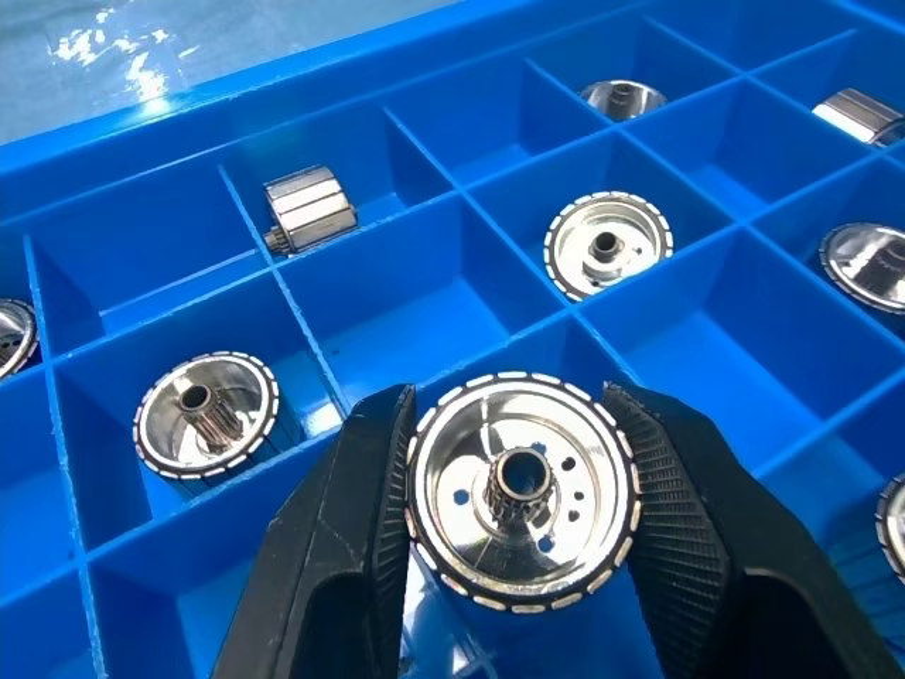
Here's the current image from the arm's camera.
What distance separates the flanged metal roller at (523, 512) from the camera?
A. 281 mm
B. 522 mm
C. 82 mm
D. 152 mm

C

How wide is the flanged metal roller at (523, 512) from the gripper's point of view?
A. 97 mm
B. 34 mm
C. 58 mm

B

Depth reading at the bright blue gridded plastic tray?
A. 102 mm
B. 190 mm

B

